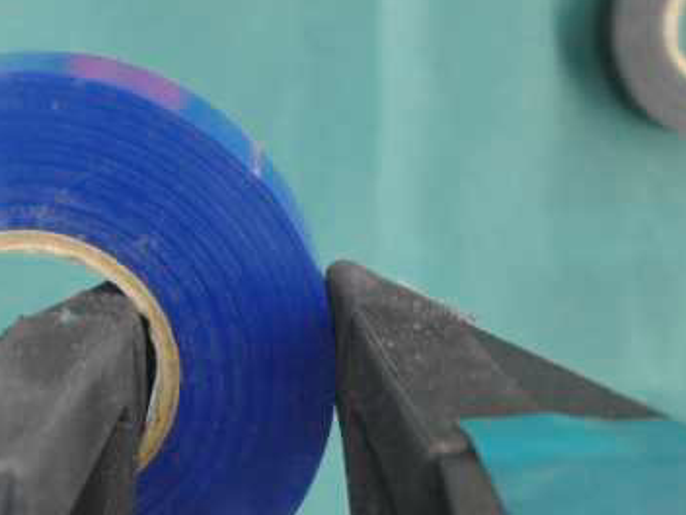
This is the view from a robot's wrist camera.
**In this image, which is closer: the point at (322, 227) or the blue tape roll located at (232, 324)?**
blue tape roll located at (232, 324)

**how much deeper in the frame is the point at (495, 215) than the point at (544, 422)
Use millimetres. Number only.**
295

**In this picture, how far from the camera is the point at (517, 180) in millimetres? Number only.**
395

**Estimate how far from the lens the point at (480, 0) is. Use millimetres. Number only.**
383

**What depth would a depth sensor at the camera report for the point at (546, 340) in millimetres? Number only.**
406

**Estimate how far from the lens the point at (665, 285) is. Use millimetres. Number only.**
407

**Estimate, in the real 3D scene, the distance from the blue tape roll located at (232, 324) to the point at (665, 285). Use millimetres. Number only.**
283

